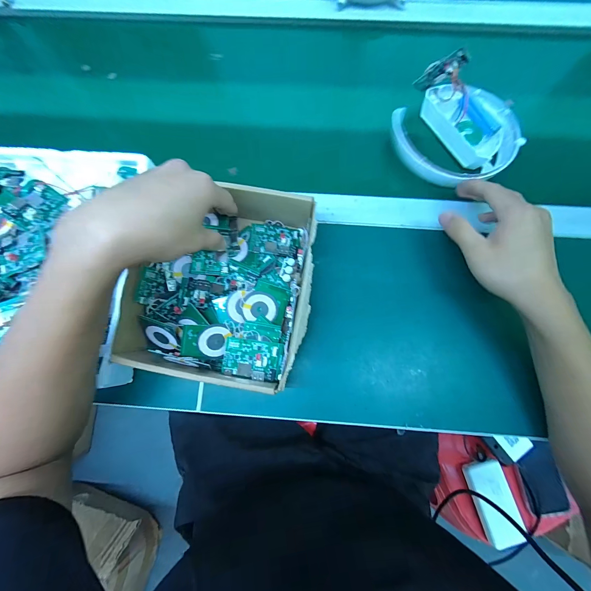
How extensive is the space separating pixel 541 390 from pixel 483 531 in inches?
17.66

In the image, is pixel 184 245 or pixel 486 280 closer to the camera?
pixel 184 245

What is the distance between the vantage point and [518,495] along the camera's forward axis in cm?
57.2

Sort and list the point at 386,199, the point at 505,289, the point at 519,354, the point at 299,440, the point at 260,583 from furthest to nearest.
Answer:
the point at 299,440 → the point at 386,199 → the point at 519,354 → the point at 505,289 → the point at 260,583

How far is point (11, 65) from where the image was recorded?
1.842 ft

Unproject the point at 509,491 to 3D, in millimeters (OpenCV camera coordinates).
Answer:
(418, 384, 547)

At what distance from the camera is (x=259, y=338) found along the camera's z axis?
30.8 centimetres

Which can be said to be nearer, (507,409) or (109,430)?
(507,409)

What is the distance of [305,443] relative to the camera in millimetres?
480

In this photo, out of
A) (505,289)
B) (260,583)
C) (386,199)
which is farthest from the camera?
(386,199)

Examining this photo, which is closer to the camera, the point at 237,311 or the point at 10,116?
the point at 237,311

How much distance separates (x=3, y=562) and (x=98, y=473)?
95.7 cm

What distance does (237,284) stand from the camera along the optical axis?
1.094 ft

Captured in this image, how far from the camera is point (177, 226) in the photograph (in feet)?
0.724

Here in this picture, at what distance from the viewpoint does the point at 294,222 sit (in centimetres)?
38.4

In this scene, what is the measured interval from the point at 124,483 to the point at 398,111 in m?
1.230

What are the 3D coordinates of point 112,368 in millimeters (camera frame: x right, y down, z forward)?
(-196, 78, 300)

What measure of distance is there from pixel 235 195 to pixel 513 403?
1.374 feet

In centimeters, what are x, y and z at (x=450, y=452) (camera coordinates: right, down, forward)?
(33.0, 33.3, 59.4)

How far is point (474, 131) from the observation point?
384 mm

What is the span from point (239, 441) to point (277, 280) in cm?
28.4

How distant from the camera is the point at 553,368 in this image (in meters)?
0.283

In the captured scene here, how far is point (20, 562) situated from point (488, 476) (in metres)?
0.706
